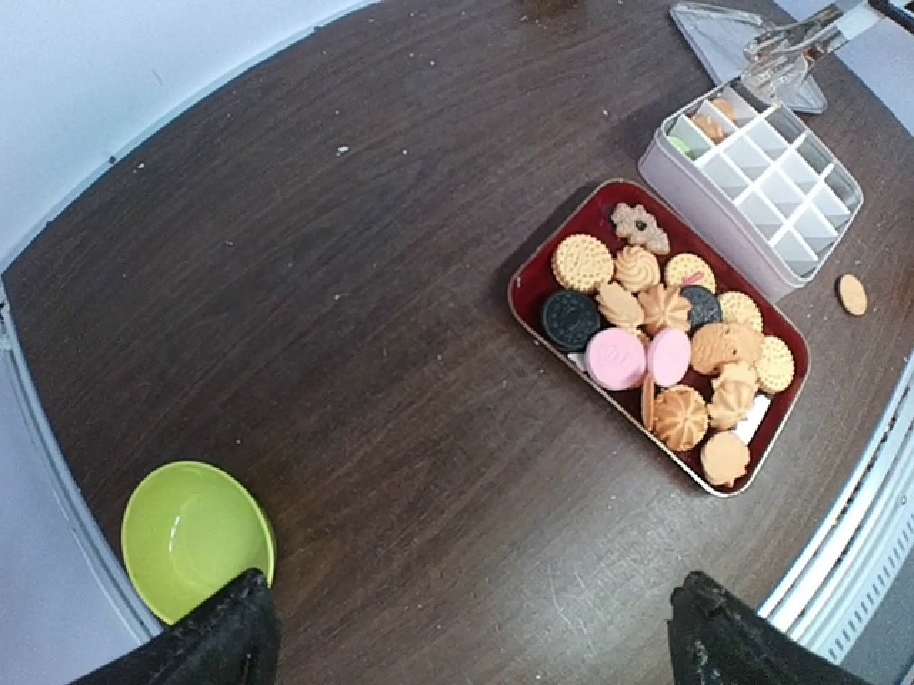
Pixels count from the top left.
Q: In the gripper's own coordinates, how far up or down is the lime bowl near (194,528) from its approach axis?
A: The gripper should go 14.1 centimetres down.
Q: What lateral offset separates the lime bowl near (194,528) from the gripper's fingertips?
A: Best guess: 19.6 centimetres to the left.
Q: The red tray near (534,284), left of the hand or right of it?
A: Hmm, right.
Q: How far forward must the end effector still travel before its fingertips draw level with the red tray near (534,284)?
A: It's 28.5 centimetres.
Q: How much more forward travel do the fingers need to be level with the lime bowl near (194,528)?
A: 14.6 centimetres forward.
